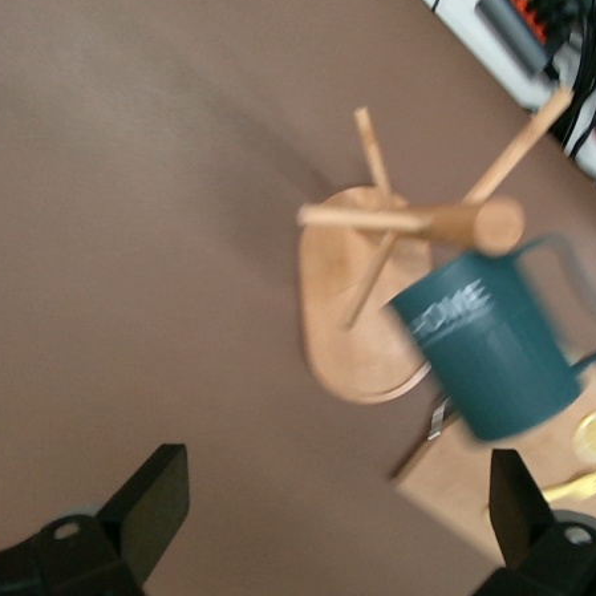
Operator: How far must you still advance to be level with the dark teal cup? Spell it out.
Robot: nine centimetres
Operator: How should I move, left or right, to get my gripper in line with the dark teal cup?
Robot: right
